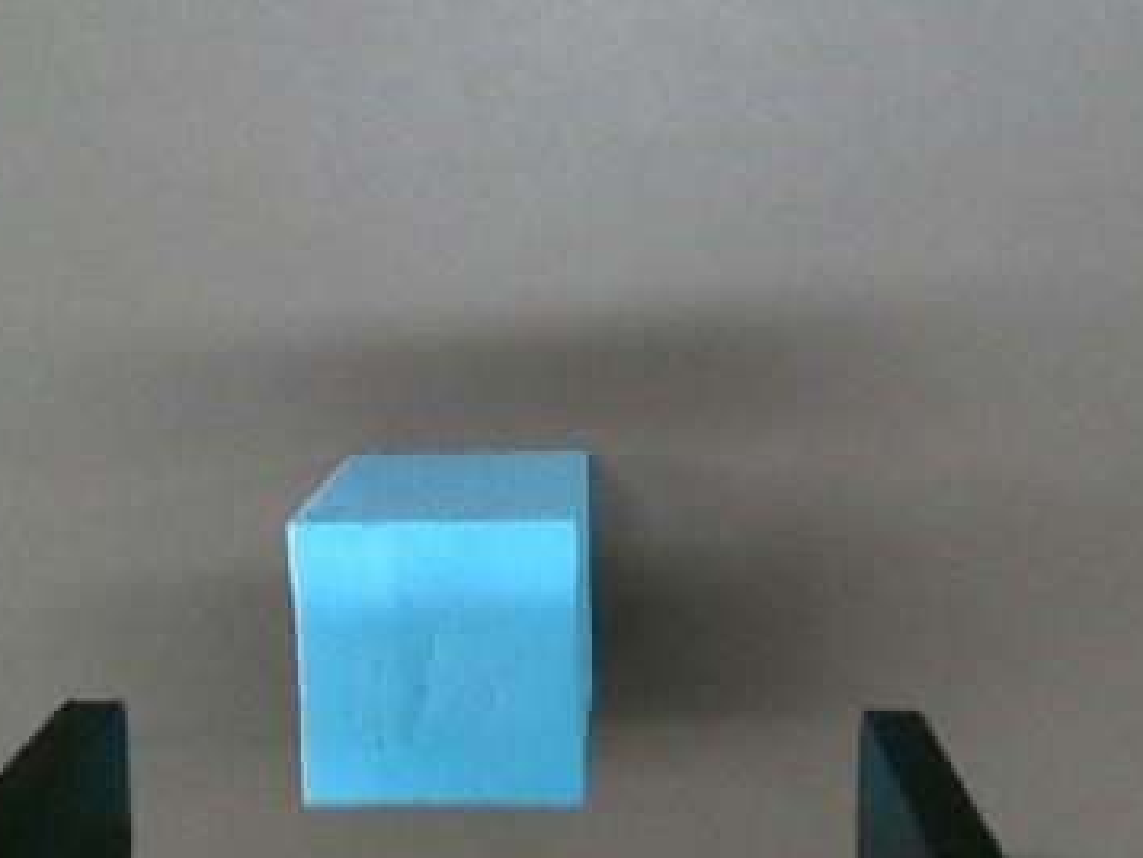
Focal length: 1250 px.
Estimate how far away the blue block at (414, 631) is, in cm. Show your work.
True size ≈ 6.0 cm
Edge pixels: (300, 633), (591, 628)
Size in pixels = √((591 - 300)² + (633 - 628)²) = 291 px
Depth = focal length × true size / size in pixels = 1250 × 6.0 / 291 = 25.8 cm
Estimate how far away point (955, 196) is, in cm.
29.9
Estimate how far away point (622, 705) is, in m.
0.317
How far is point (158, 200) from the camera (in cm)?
30.5
